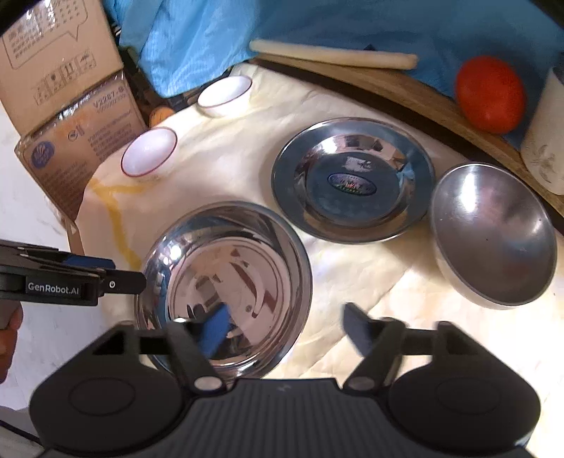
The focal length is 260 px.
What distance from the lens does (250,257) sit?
0.233 meters

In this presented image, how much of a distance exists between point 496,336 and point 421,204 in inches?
5.54

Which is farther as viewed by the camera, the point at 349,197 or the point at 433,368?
the point at 349,197

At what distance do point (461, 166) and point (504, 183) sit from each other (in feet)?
0.154

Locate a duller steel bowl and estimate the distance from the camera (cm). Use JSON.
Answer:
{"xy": [493, 232], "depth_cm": 18.1}

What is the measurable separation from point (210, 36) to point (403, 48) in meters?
0.261

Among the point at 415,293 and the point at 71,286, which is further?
the point at 415,293

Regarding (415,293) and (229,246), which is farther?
(229,246)

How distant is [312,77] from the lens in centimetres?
32.0

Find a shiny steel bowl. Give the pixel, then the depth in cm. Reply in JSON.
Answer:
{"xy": [225, 284], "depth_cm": 23.0}

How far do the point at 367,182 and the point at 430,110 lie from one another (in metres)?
0.104

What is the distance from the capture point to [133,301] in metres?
0.240

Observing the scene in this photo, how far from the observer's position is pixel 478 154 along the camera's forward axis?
21.1 centimetres

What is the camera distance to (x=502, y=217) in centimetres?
17.4

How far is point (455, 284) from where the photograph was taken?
0.156m

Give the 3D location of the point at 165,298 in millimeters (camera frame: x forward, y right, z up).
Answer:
(231, -115, -52)

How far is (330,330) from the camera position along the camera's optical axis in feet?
0.661

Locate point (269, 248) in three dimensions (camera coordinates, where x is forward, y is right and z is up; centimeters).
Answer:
(22.6, -1.3, -0.3)

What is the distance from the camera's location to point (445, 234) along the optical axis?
18.0 centimetres

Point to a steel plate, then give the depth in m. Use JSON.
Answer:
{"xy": [352, 180], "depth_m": 0.258}
